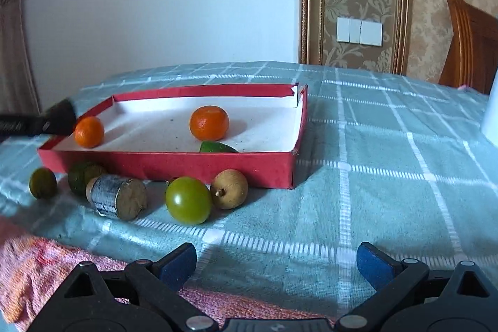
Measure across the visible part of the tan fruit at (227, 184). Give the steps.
Actual span ≈ 2.8 cm
Endpoints: (223, 171), (235, 207)
Span in the image = √((235 − 223)² + (207 − 171)²) = 38 px
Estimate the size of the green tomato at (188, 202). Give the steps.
Actual span ≈ 3.2 cm
Endpoints: (188, 177), (188, 224)
Span in the image = 224 − 177 = 47 px
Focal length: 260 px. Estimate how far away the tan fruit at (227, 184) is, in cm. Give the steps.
Distance from the camera = focal length × actual span / span in the image = 260 × 2.8 / 38 = 19.2 cm
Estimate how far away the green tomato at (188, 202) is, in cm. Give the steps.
Distance from the camera = focal length × actual span / span in the image = 260 × 3.2 / 47 = 17.7 cm
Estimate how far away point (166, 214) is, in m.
0.189
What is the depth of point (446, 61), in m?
0.841
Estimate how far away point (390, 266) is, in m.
0.098
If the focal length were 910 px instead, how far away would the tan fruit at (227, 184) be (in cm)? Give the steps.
Distance from the camera = focal length × actual span / span in the image = 910 × 2.8 / 38 = 67.1 cm
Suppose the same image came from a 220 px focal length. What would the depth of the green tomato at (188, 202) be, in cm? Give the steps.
Distance from the camera = focal length × actual span / span in the image = 220 × 3.2 / 47 = 15.0 cm
